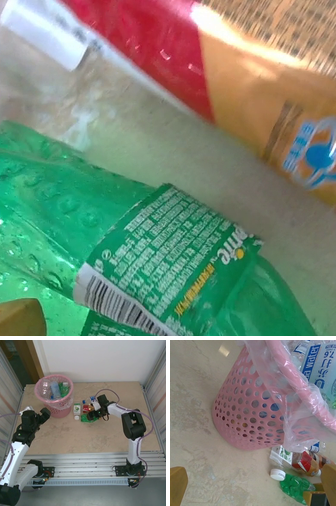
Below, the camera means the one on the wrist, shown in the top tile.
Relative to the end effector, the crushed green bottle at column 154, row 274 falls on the left.
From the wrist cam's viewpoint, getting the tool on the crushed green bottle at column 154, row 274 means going up.
